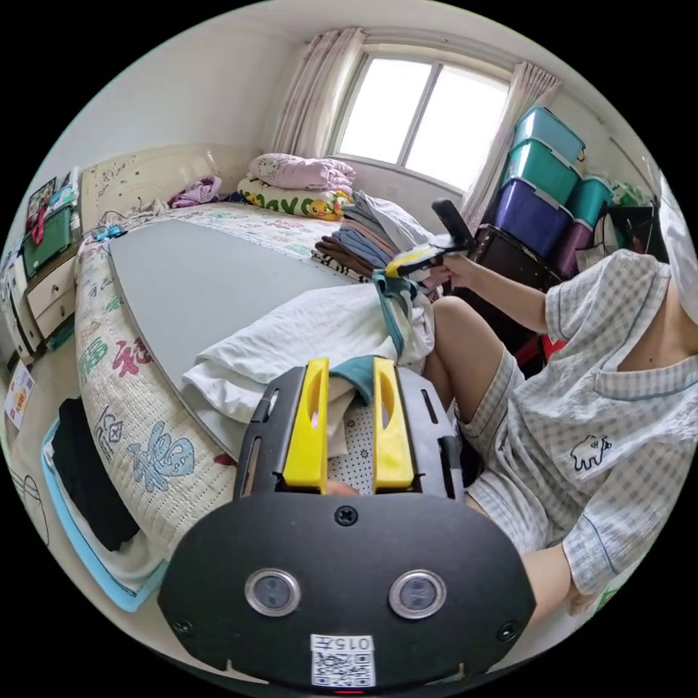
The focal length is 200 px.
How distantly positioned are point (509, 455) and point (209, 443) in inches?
25.77

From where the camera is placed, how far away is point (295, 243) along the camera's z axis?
0.842 m

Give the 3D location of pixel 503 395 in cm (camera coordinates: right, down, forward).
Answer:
(44.7, 11.5, 49.9)

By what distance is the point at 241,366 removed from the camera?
0.997ft

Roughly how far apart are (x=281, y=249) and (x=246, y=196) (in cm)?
159.4

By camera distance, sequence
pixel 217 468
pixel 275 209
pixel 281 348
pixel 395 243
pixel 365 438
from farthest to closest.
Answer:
1. pixel 275 209
2. pixel 395 243
3. pixel 281 348
4. pixel 365 438
5. pixel 217 468

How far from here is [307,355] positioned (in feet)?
1.172

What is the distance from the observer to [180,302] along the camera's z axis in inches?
14.74

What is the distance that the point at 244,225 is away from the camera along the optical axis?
972 mm

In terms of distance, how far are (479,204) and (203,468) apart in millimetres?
2299

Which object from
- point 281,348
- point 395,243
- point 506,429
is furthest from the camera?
point 395,243

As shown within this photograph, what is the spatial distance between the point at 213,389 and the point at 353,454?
0.226 m

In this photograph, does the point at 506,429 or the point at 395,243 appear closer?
the point at 506,429

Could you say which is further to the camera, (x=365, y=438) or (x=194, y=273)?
(x=194, y=273)

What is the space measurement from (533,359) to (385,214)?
4.239 feet

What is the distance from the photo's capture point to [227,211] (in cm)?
120.8

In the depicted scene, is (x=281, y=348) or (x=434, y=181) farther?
(x=434, y=181)

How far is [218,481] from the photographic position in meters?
0.184

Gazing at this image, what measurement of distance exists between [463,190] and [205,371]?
2.506 meters

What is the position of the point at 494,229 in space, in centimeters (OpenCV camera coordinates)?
(96.6, -86.1, 102.5)

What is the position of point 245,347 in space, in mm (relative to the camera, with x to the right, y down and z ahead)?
(-188, -14, 330)

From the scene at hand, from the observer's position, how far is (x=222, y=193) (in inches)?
63.36

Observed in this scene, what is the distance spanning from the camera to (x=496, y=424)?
503 mm
